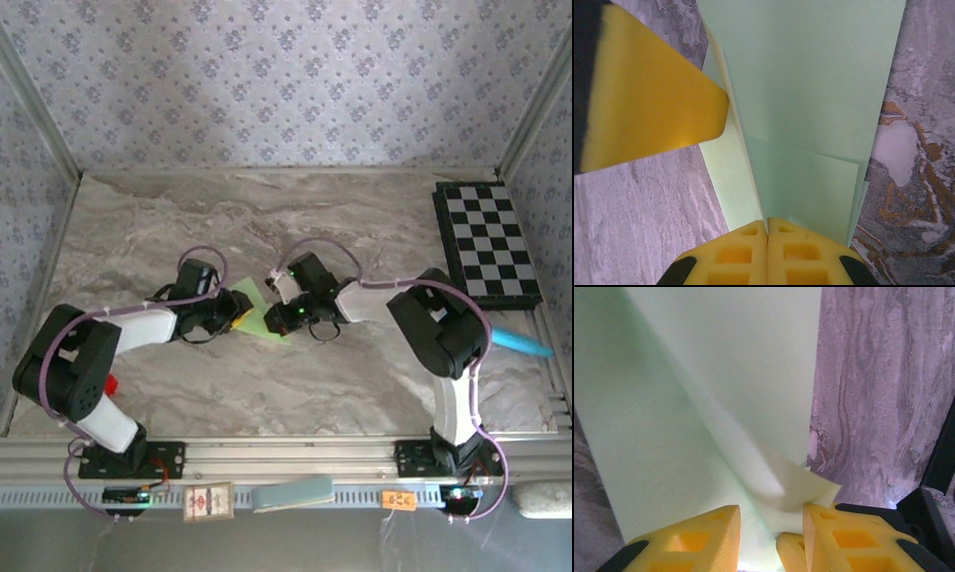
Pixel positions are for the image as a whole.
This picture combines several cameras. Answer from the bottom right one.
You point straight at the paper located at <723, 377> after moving 0.7 in left and 2.0 in up.
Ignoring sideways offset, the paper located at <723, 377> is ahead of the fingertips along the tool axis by 0.8 in.
